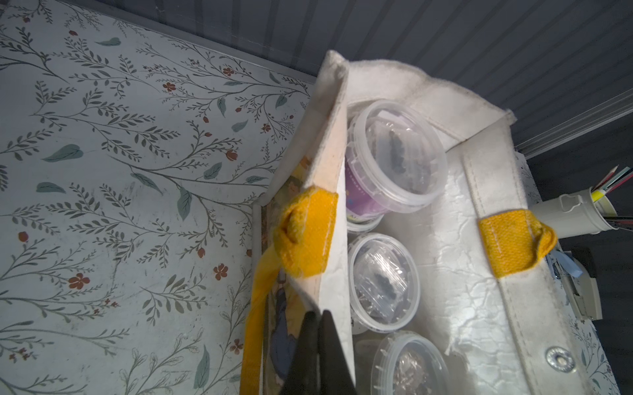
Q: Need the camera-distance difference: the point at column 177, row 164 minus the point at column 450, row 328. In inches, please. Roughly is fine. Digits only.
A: 4
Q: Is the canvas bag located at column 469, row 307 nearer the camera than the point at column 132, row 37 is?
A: Yes.
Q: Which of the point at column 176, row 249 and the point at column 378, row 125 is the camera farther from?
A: point at column 176, row 249
